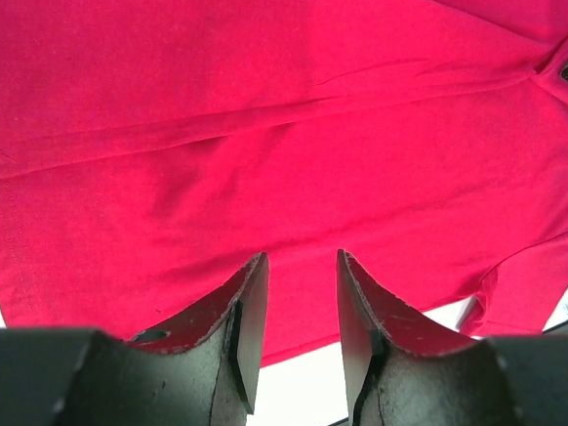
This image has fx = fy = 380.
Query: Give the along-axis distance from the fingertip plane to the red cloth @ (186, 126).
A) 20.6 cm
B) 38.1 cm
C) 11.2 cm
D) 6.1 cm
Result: C)
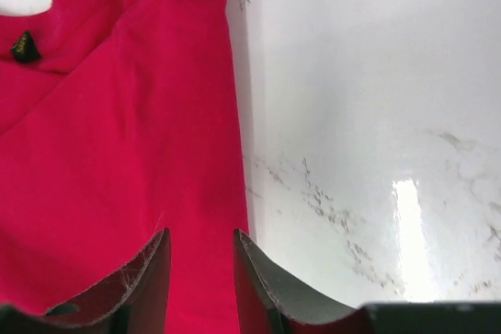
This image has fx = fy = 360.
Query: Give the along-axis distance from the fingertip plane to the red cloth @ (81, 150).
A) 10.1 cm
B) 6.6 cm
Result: B)
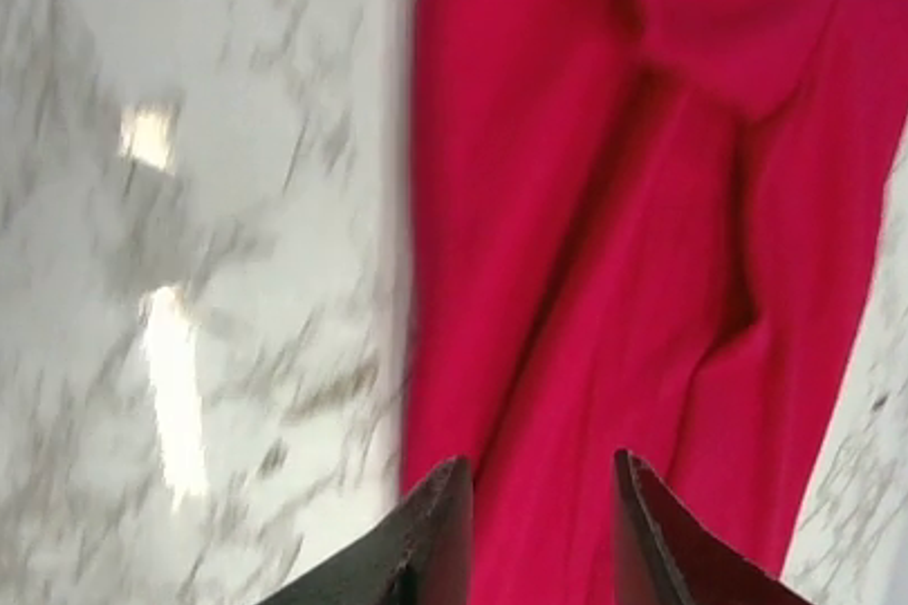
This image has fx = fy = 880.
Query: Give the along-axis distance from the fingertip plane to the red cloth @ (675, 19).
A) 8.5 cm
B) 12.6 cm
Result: B)
